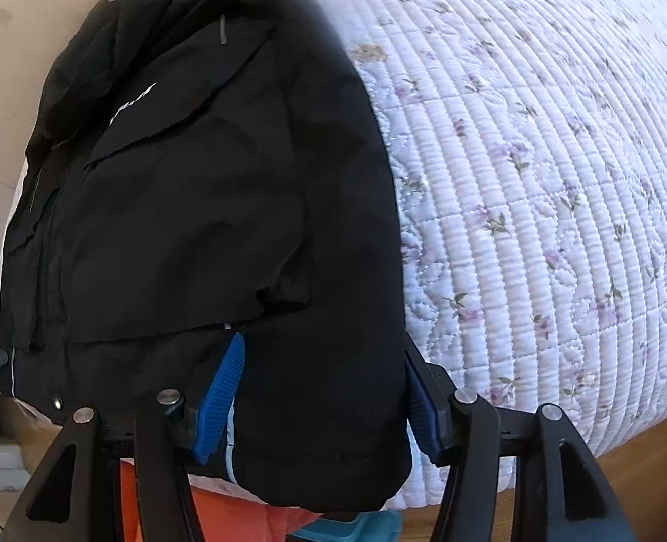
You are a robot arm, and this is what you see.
Query: Find which of point x=58, y=330 and point x=171, y=310 lies farther from the camera. Reply in plain English.
Result: That's point x=58, y=330.
Query: Which is the more faraway one, point x=552, y=283 or point x=170, y=288? Reply in plain English.
Result: Point x=170, y=288, it's more distant.
Query: Does point x=237, y=122 appear deeper in the image than point x=389, y=412?
Result: yes
Query: what depth is point x=139, y=265 at
I need it in m. A rough figure will do. Reply in plain English.
Result: Around 0.14m.
